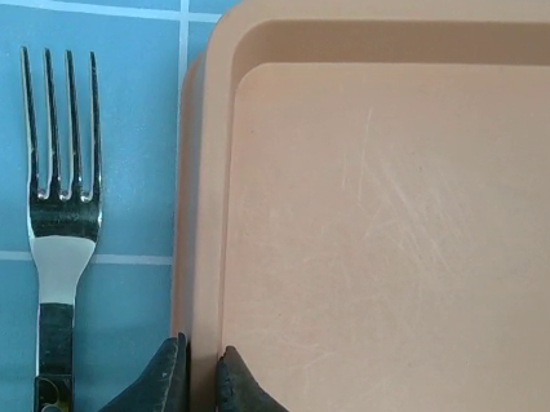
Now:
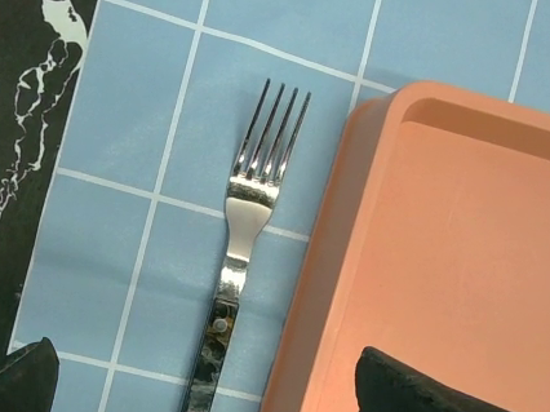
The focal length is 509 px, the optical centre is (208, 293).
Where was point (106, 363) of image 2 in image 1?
out of view
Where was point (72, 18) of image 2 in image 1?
out of view
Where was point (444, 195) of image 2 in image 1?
[339, 159]
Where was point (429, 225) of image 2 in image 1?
[325, 207]
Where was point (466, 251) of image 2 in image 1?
[389, 232]
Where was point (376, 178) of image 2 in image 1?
[207, 165]
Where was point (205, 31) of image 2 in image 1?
out of view
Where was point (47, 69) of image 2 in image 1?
out of view
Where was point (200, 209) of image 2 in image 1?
out of view
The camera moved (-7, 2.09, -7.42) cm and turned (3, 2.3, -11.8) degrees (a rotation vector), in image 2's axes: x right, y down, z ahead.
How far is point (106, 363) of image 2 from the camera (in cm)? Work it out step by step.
Match in image 1: out of view, so can't triangulate
Depth by eye: about 23.5 cm
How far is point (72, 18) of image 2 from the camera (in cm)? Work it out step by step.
Match in image 1: out of view, so can't triangulate
Depth by eye: about 22.7 cm
